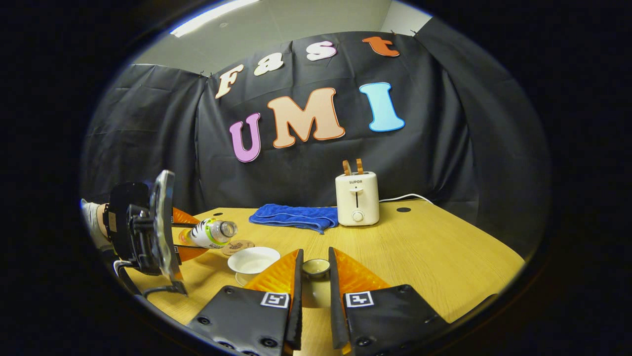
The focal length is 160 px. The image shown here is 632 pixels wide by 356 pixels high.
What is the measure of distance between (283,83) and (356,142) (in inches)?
24.70

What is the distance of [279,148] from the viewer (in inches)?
32.05

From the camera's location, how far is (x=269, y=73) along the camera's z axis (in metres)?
0.824

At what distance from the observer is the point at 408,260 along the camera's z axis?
0.222m

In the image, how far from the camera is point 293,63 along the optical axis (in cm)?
77.1

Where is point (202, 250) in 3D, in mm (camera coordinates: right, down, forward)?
(-209, 141, 205)

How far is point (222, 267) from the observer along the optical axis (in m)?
0.244

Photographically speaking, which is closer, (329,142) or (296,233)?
(296,233)

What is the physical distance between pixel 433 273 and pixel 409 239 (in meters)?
0.146

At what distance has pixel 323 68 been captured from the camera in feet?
2.362

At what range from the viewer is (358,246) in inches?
12.72

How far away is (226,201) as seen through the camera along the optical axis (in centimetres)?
94.6

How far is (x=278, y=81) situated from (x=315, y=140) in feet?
1.810

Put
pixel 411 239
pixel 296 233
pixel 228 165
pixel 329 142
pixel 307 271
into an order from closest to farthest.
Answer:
pixel 307 271 → pixel 411 239 → pixel 296 233 → pixel 329 142 → pixel 228 165

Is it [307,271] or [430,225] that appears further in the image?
[430,225]

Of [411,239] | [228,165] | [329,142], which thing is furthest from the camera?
[228,165]

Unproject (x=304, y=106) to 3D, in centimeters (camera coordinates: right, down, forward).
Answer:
(-6.9, -46.0, 76.0)

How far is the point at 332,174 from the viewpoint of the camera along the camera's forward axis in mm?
773

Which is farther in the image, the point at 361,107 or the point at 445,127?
the point at 361,107

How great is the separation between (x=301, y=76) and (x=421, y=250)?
3.526ft

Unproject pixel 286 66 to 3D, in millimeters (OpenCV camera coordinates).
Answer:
(-212, -896, 789)

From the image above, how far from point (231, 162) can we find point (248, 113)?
381 millimetres

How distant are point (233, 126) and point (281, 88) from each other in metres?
0.430
